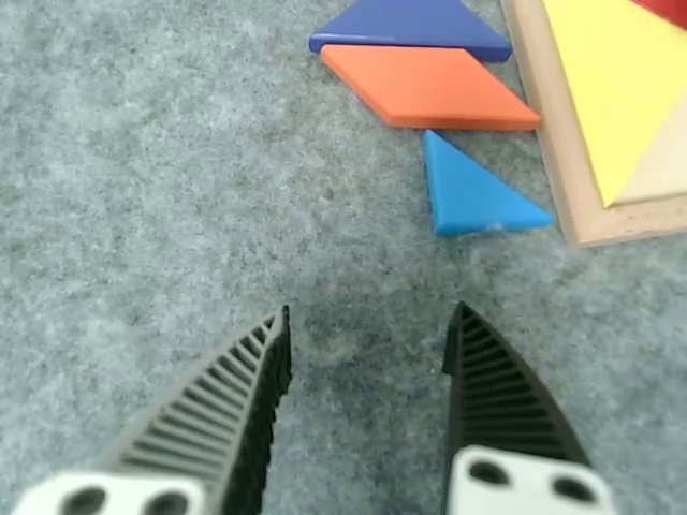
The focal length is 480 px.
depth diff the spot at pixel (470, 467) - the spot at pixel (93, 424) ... -2.7 inches.
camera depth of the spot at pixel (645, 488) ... 5.4 inches.
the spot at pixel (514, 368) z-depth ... 4.1 inches.
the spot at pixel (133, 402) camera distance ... 5.7 inches.
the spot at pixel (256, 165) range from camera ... 6.3 inches.
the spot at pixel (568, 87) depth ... 6.1 inches.
